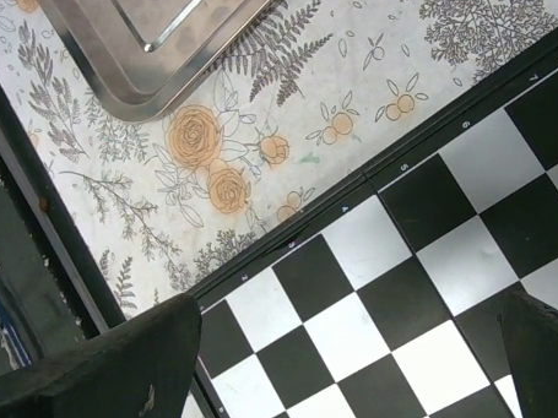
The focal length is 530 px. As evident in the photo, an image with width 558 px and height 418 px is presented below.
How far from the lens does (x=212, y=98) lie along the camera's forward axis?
0.334 m

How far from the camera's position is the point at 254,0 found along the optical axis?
319 millimetres

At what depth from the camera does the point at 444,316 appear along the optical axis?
245 mm

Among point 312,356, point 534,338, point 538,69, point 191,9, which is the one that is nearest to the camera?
point 534,338

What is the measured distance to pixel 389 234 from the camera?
10.20 inches

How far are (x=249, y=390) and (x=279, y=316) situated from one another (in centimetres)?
4.7

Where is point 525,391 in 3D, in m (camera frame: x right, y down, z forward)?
(0.060, 0.045, 0.120)

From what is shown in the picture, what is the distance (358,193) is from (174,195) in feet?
0.435

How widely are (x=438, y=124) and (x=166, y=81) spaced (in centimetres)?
18.1

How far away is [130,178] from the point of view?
36.5 centimetres

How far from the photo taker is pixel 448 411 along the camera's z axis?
9.59 inches

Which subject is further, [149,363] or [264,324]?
[264,324]

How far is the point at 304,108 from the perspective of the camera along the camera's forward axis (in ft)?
0.997

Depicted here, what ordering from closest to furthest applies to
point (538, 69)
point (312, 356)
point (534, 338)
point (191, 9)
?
point (534, 338) < point (538, 69) < point (312, 356) < point (191, 9)

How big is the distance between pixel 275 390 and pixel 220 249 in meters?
0.092

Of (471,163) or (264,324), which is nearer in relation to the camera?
(471,163)

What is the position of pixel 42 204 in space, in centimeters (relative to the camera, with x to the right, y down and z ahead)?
(-16.9, -0.3, 41.0)

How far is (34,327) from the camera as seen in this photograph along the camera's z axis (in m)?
0.407

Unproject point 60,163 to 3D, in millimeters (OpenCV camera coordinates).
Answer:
(-150, -31, 394)

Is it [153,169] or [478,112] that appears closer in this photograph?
[478,112]

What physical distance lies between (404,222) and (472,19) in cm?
10.8

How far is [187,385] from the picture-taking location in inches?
5.50

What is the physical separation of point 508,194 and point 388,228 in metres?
0.060
